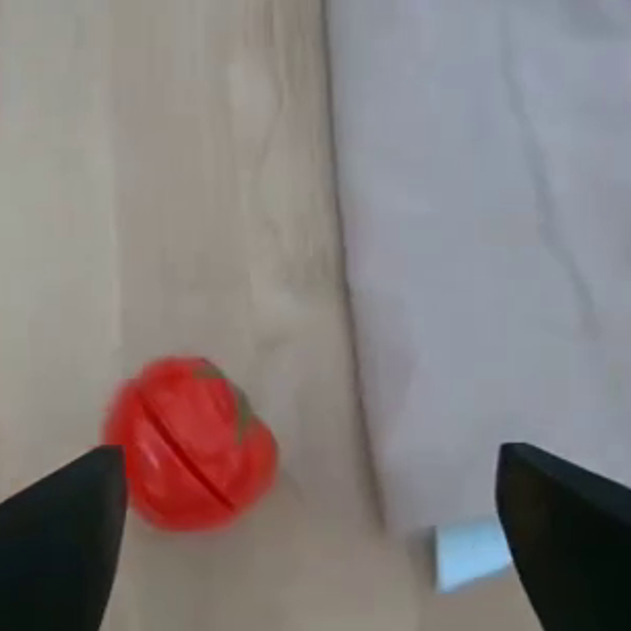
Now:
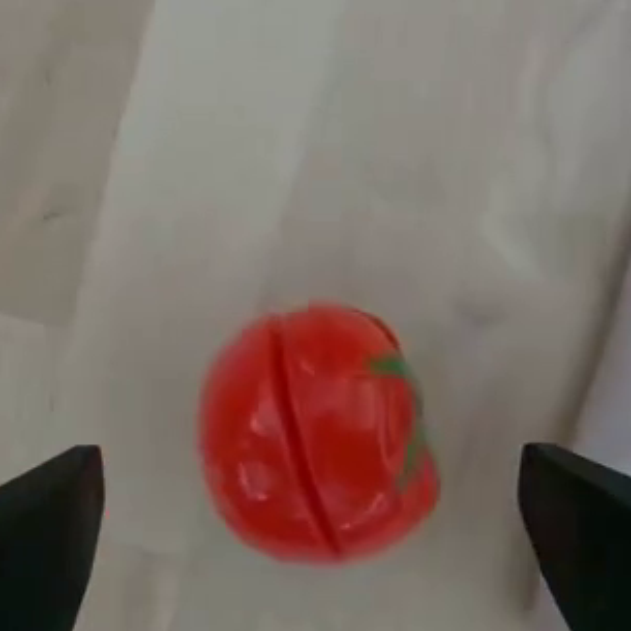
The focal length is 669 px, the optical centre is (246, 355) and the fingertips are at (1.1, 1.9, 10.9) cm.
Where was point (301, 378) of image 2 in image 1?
[161, 405]
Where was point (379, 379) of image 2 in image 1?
[206, 381]
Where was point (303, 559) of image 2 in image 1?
[210, 526]
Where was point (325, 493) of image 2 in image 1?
[205, 469]
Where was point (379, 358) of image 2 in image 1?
[205, 373]
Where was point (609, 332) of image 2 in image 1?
[353, 323]
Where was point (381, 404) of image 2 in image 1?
[212, 395]
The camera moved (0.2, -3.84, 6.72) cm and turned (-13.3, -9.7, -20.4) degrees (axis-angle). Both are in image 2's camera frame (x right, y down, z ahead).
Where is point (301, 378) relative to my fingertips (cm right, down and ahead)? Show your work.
Same point in image 1: (161, 405)
Lens distortion: small
Without the rotation = (161, 405) rotated by (13.3, 9.7, 20.4) degrees = (288, 239)
Parallax in y = 239 - 378 = -139 px
Pixels from centre = 239 - 355 = -116 px
Depth = (focal length × move down - pixels from centre × move ahead) / parallax = (669 × (-3.84) - (-116) × 6.72) / (-139) = (-2568.96 - (-779.52)) / (-139) = -1789.44 / (-139) = 12.9 cm
Right of the camera = (x - centre x) × depth / focal length = (301 - 246) × 12.9 / 669 = 1.1 cm
Down from the camera = (y - centre y) × depth / focal length = (378 - 355) × 12.9 / 669 = 0.4 cm
From the fingertips = (right, down, depth) - fingertips = (1.1, 0.4, 12.9) - (1.1, 1.9, 10.9) = (0.0, -1.5, 2.0) cm
Would the fingertips close on that exact spot? no
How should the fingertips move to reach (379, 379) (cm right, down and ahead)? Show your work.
Same point in image 1: (206, 381)
Lens distortion: small
Without the rotation = (206, 381) rotated by (13.3, 9.7, 20.4) degrees = (339, 231)
Parallax in y = 231 - 379 = -148 px
Pixels from centre = 231 - 355 = -124 px
Depth = (focal length × move down - pixels from centre × move ahead) / parallax = (669 × (-3.84) - (-124) × 6.72) / (-148) = (-2568.96 - (-833.28)) / (-148) = -1735.68 / (-148) = 11.7 cm
Right of the camera = (x - centre x) × depth / focal length = (379 - 246) × 11.7 / 669 = 2.3 cm
Down from the camera = (y - centre y) × depth / focal length = (379 - 355) × 11.7 / 669 = 0.4 cm
From the fingertips = (right, down, depth) - fingertips = (2.3, 0.4, 11.7) - (1.1, 1.9, 10.9) = (1.2, -1.5, 0.8) cm
Would the fingertips close on that exact spot? maybe
